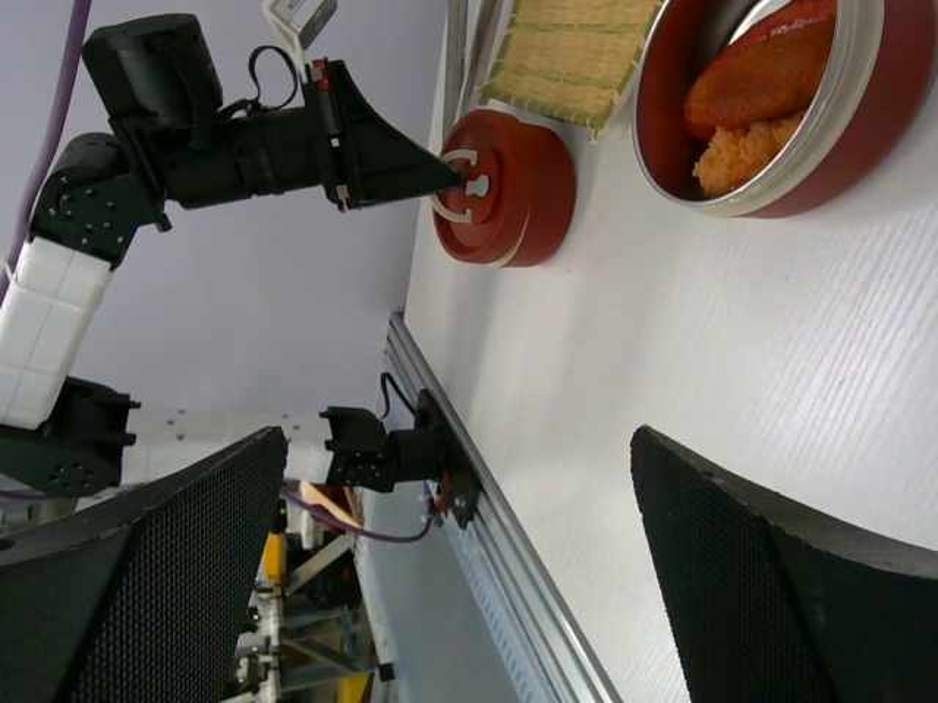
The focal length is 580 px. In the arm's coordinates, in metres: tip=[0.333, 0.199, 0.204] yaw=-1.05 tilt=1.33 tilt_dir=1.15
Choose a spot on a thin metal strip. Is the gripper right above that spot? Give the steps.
Thin metal strip: at (575, 672)
Spot straight below the gripper: (901, 415)
Gap right in the image ≈ -0.244 m
Gap up in the image ≈ -0.220 m
Image right, in the arm's axes = (cos(yaw), sin(yaw)) = (cos(-1.05), sin(-1.05)) = (0.498, -0.867)
Image up, in the arm's axes = (-sin(yaw), cos(yaw)) = (0.867, 0.498)
Move = gap right * image right + gap up * image up = -0.244 * (0.498, -0.867) + (-0.220) * (0.867, 0.498) = (-0.312, 0.102) m
New position = tip + move = (0.333, 0.199) + (-0.312, 0.102) = (0.021, 0.301) m
Length of the move = sqrt((-0.312)^2 + 0.102^2) = 0.328 m
Lined up (within 0.02 m)? 0.328 >= 0.02, so no
